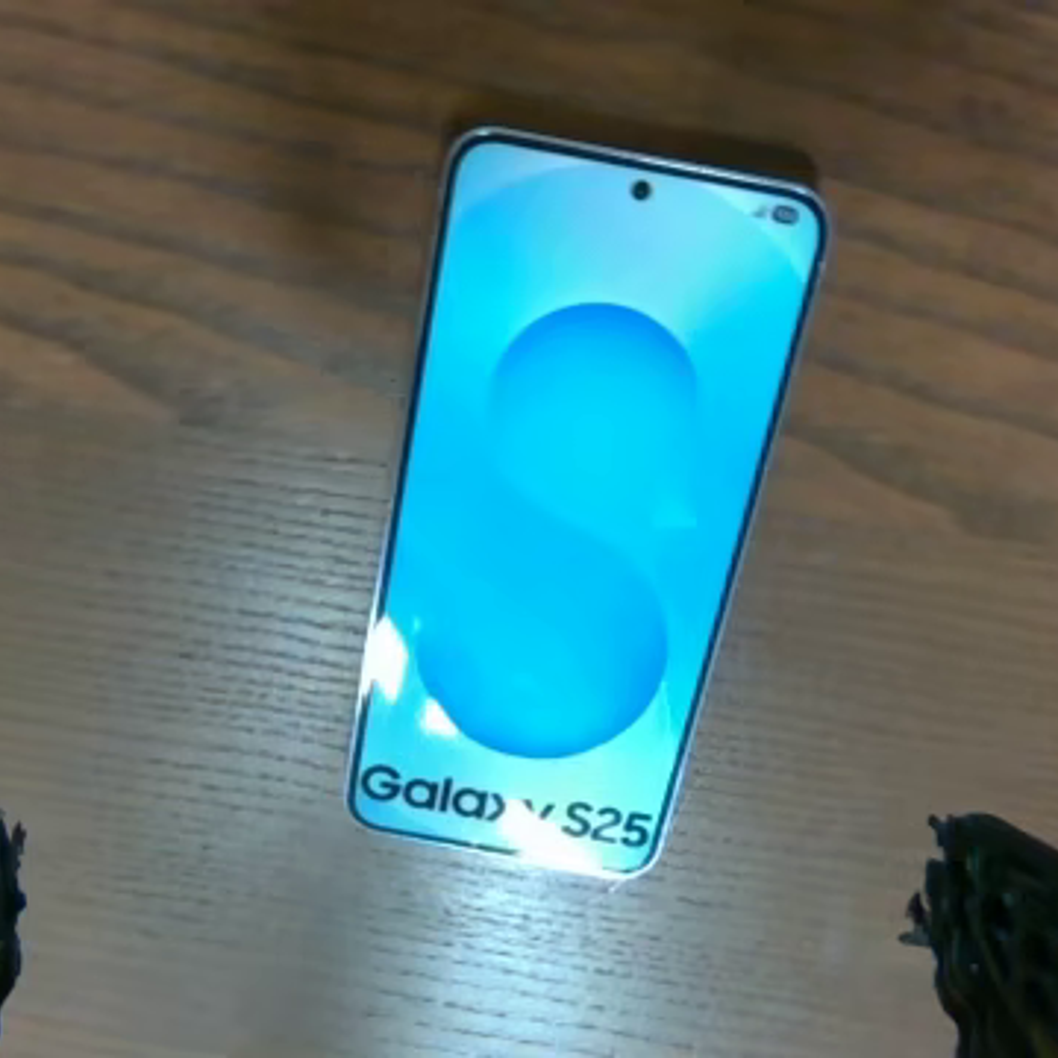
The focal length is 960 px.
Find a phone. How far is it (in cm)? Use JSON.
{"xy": [627, 263], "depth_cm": 17.2}
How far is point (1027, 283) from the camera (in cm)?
18.0
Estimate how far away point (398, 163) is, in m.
0.18
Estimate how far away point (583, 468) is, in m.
0.18
